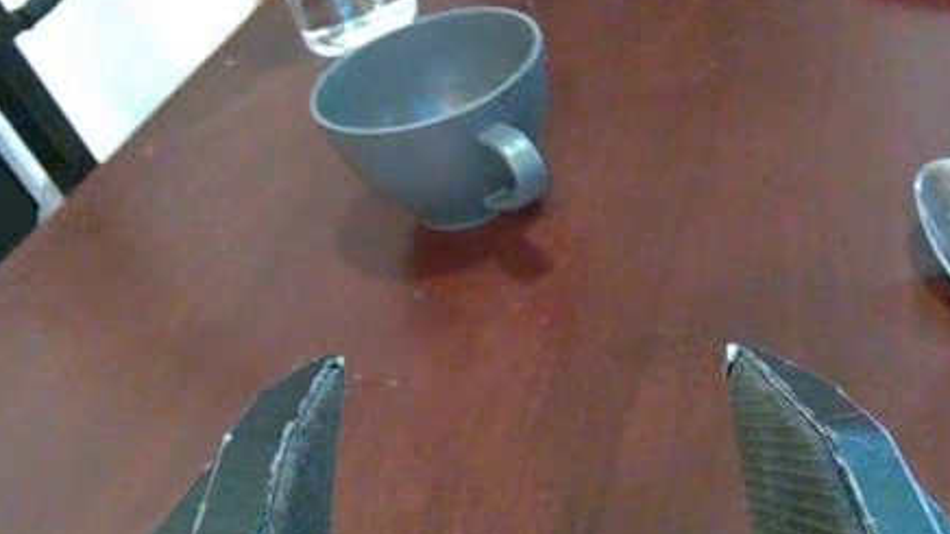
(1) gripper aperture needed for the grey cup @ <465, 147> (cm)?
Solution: 8.0 centimeters
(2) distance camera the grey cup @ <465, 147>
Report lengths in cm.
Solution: 32.0 centimeters
